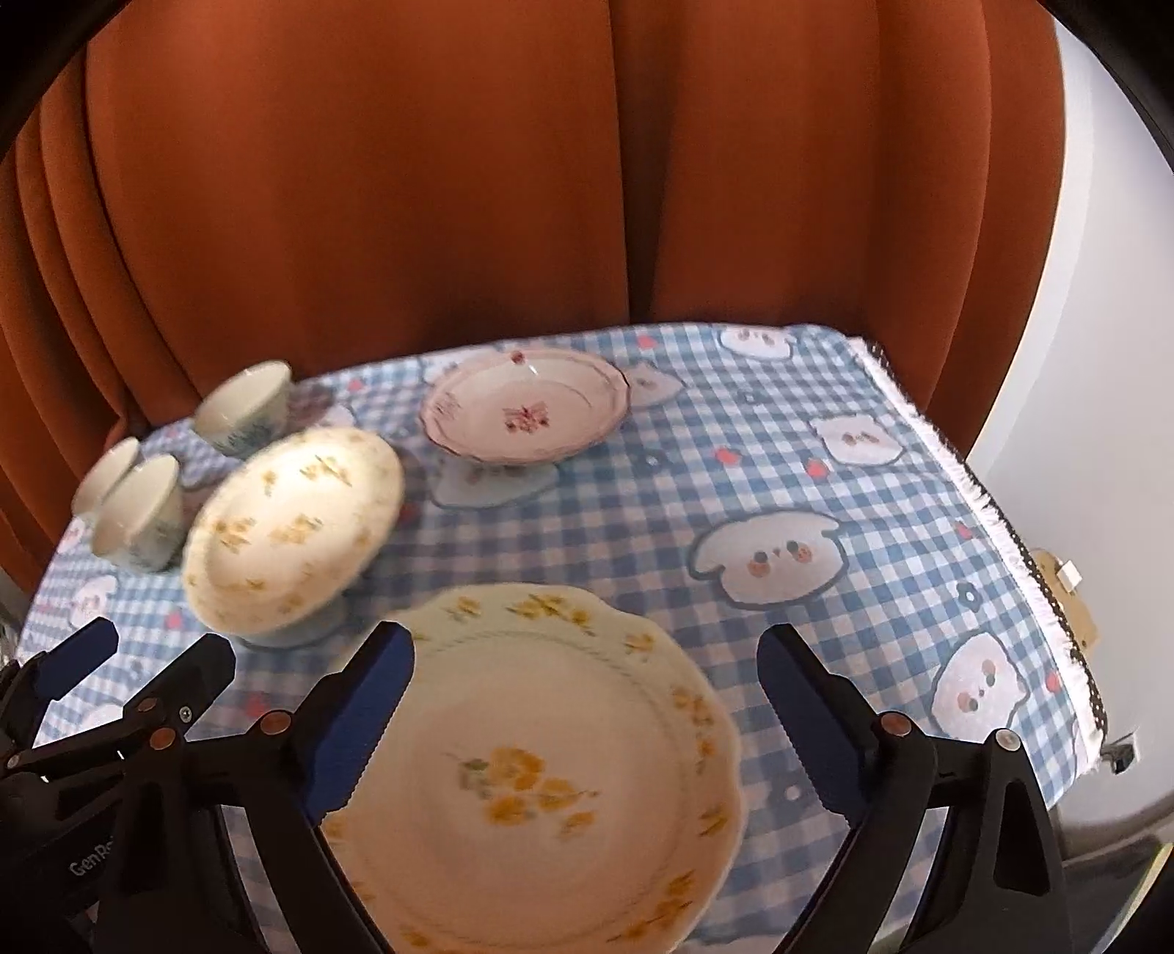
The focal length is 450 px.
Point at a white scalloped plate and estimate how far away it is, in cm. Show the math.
Position in the image: (532, 405)
Endpoints: (420, 417), (628, 396)
Size in the image = √((628 − 420)² + (417 − 396)²) = 209 px
Real size ≈ 17.3 cm
Distance = focal length × real size ÷ size in the image = 450 × 17.3 ÷ 209 = 37.2 cm
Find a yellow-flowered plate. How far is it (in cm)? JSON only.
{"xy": [548, 796], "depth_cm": 18.4}
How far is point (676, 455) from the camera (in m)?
0.359
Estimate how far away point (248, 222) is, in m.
0.311
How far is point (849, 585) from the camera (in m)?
0.266
